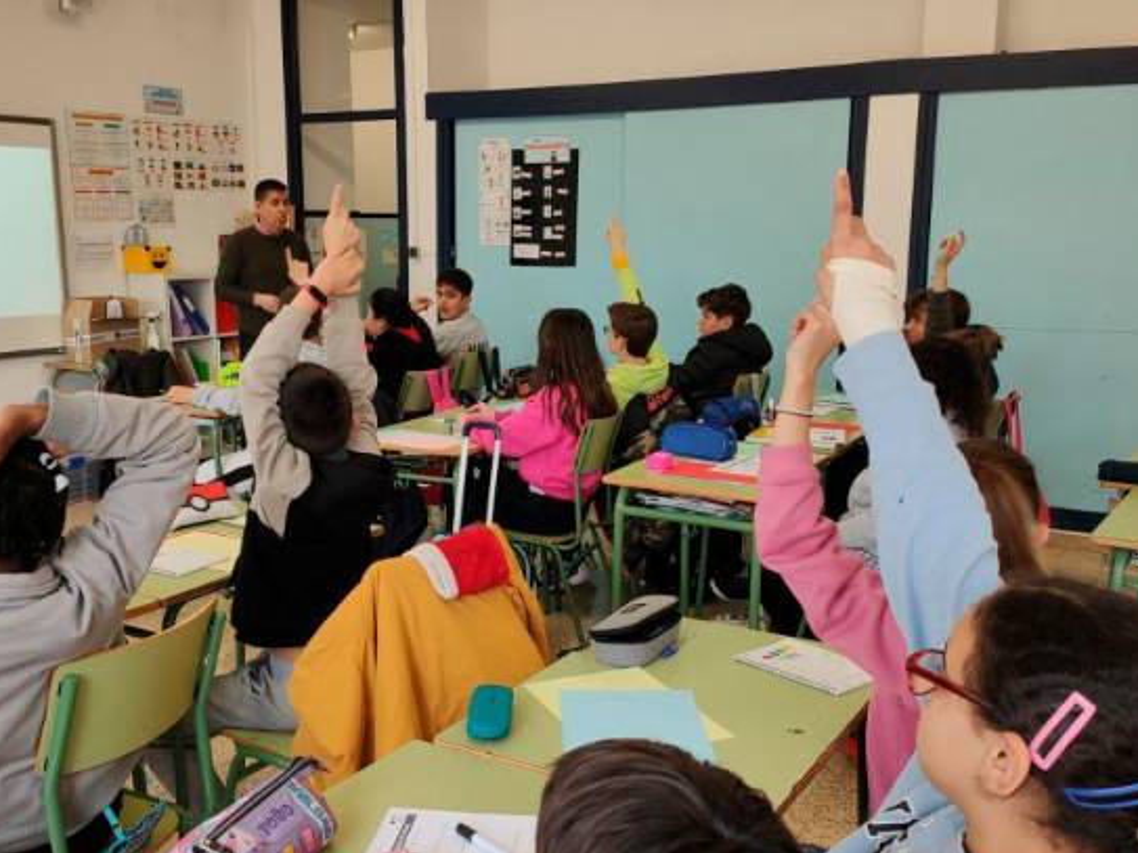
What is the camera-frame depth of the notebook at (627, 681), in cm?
203.3
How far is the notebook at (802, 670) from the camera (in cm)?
212.7
